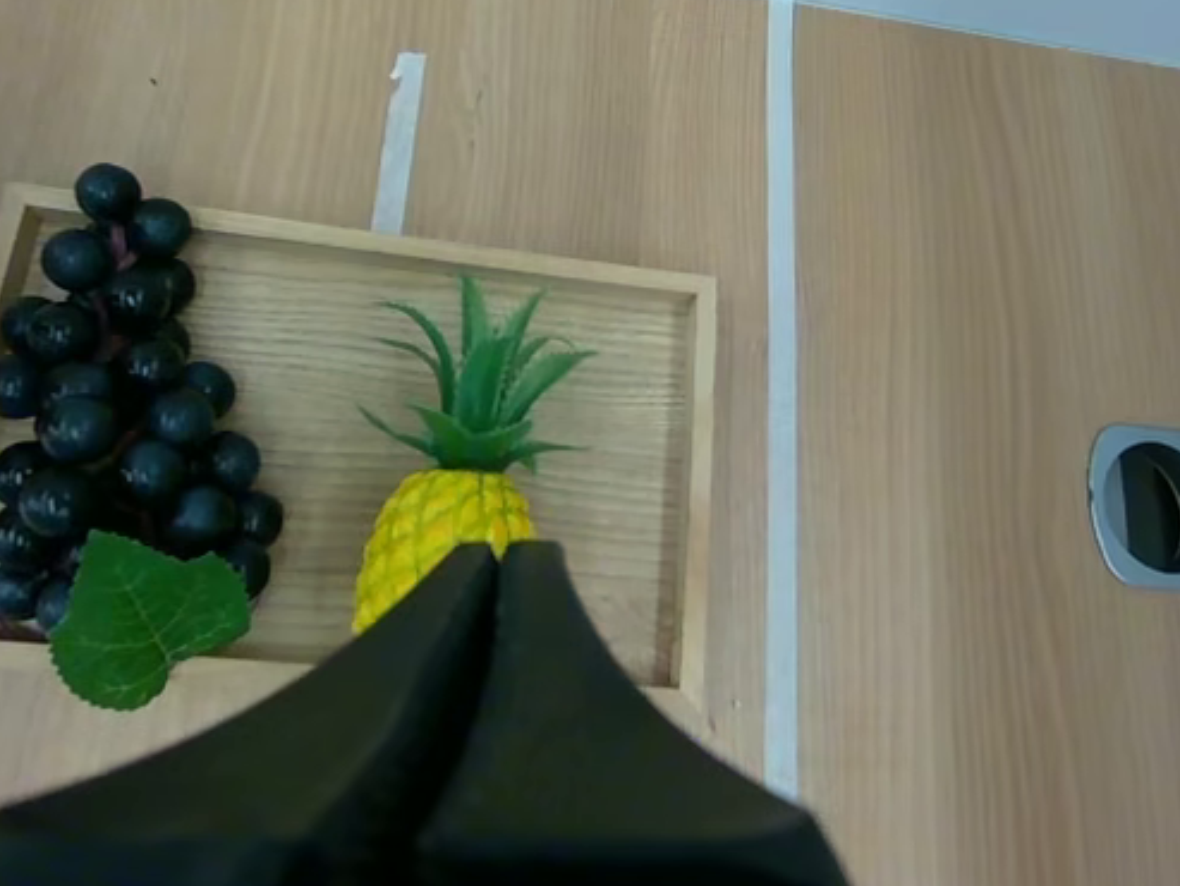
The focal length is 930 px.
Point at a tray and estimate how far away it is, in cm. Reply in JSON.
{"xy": [283, 314], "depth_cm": 34.6}
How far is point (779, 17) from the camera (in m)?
0.435
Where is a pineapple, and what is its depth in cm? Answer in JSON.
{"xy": [465, 501], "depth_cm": 28.4}
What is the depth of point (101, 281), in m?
0.306
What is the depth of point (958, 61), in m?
0.445
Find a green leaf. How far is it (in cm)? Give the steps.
Position in the image: (144, 609)
Endpoints: (68, 613), (221, 643)
Size in the image = √((221 - 68)² + (643 - 613)²) = 156 px
True size ≈ 4.8 cm
Depth = focal length · true size / size in the image = 930 · 4.8 / 156 = 28.6 cm
